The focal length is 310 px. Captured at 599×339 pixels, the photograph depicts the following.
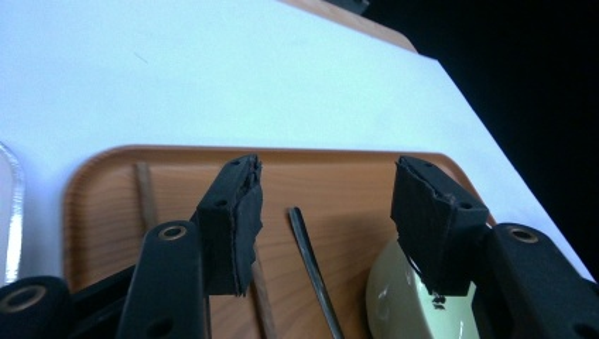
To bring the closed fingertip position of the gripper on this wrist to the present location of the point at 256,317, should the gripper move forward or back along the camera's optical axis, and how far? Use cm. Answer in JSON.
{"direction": "forward", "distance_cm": 4.5}

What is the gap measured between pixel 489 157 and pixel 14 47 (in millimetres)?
545

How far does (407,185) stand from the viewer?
96 mm

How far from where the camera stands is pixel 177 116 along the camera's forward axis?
8.00 inches

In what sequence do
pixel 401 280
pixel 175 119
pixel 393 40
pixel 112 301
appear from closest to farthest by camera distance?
1. pixel 112 301
2. pixel 401 280
3. pixel 175 119
4. pixel 393 40

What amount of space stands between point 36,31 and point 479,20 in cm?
131.8

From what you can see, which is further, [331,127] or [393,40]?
[393,40]

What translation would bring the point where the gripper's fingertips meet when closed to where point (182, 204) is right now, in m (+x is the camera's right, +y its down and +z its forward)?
(-0.075, 0.012, 0.057)

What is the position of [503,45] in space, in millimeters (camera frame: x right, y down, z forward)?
(701, -427, 1045)

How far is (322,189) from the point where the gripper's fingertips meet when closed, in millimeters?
122

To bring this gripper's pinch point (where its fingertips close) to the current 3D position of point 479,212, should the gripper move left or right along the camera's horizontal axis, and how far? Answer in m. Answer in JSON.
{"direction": "right", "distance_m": 0.034}

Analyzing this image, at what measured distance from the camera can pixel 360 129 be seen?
31.6cm

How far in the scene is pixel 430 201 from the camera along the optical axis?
0.273 ft

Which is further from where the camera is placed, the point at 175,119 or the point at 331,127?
the point at 331,127

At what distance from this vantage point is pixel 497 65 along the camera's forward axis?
1.060 metres

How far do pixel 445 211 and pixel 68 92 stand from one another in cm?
20.1

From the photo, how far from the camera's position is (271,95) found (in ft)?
0.883

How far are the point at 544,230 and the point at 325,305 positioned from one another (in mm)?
413

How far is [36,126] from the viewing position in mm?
154

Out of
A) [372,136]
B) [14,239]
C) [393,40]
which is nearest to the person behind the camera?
[14,239]

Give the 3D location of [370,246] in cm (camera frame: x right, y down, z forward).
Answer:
(5.3, 5.8, 23.1)

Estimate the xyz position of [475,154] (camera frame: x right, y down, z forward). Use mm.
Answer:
(258, -23, 448)

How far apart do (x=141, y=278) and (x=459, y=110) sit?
1.834 feet

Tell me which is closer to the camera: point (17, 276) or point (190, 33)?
point (17, 276)

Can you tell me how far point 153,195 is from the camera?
163 mm

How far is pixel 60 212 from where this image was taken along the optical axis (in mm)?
141

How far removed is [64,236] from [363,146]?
24.5 cm
